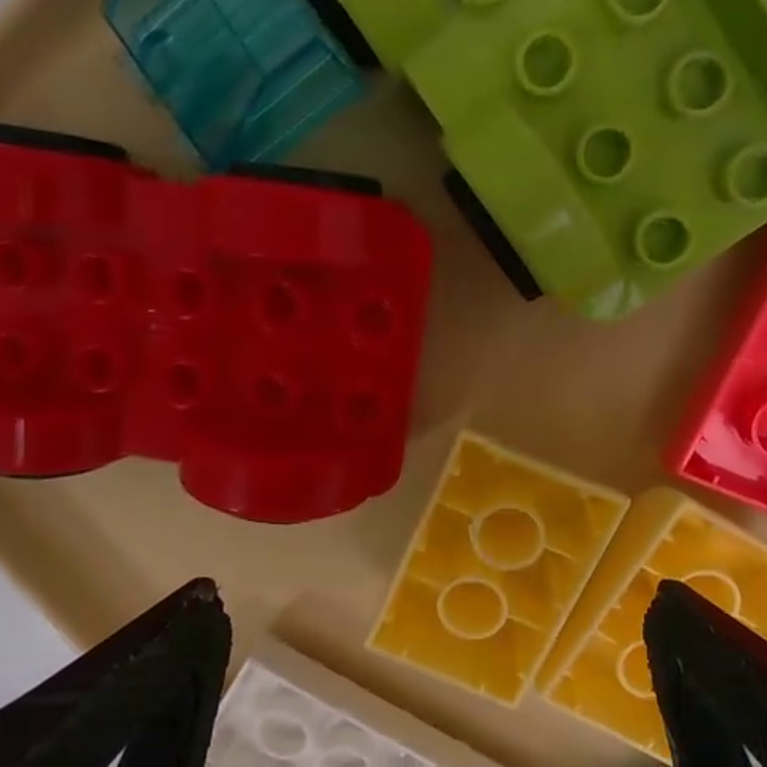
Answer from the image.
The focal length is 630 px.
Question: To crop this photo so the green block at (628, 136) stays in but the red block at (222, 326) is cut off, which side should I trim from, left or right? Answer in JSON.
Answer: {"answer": "left"}

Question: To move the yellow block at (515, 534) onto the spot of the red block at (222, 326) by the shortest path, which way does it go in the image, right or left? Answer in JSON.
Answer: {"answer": "left"}

